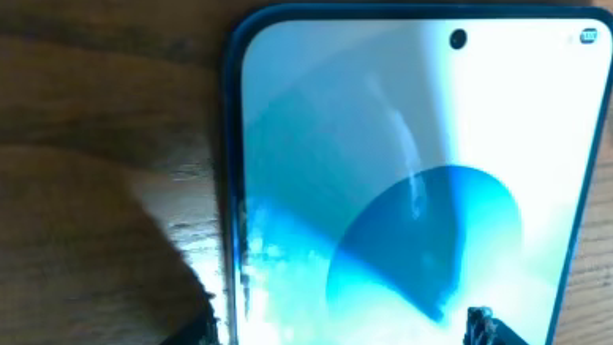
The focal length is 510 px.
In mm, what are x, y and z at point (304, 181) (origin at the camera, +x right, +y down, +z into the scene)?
(0, 1, 83)

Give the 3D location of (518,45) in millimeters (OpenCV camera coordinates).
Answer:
(37, -22, 85)

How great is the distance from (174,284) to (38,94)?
0.123 ft

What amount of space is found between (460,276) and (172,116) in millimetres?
63

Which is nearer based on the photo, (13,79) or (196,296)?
(13,79)

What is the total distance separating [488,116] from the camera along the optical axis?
3.51 inches

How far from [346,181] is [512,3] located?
46 millimetres

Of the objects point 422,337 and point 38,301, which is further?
point 422,337

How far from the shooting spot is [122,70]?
0.075 metres

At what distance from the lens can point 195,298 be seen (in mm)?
93

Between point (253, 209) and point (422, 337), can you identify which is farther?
point (422, 337)

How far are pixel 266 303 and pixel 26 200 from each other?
0.041 m

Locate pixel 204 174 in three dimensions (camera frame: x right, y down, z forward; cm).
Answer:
(-1.6, 0.0, 8.5)

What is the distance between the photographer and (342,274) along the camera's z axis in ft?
0.304

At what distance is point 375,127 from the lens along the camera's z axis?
0.274 feet

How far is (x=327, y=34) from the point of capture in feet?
0.248

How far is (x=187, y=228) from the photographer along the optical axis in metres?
0.087

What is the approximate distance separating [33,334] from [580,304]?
128mm

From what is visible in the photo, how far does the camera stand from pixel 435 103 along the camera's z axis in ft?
0.279

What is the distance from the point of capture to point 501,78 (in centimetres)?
8.7
